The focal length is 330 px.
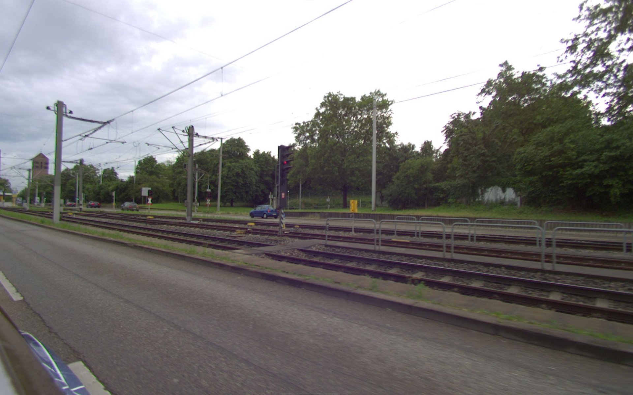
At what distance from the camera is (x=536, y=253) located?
9.72 metres

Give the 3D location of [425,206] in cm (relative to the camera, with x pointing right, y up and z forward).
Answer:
(1153, -101, 3342)

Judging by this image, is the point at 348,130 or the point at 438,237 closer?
the point at 438,237

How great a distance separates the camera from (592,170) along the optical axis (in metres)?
19.1

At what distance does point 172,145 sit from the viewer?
87.7 feet

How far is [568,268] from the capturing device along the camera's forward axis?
7053 mm

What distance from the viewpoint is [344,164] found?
128 ft

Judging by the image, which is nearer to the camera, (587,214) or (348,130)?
(587,214)

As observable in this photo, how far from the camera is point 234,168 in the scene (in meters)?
68.1

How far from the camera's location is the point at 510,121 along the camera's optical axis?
33839mm

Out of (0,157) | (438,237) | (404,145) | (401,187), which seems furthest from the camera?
(0,157)

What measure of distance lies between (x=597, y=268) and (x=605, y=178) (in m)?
16.7

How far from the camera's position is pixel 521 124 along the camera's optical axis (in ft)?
104

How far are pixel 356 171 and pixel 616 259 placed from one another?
104 ft

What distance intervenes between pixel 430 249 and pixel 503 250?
229 centimetres

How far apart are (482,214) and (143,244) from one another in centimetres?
2256

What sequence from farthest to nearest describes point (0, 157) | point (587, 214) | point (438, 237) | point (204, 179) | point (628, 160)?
point (204, 179) > point (0, 157) > point (587, 214) > point (628, 160) > point (438, 237)

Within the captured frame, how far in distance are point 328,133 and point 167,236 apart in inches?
1050

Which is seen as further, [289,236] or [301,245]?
[289,236]

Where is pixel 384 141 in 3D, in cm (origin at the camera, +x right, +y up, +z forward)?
(1022, 746, 4584)

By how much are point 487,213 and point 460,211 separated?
2.31 metres

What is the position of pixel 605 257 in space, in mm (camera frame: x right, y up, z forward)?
(8210, -1671, 9203)

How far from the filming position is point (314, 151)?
135 feet
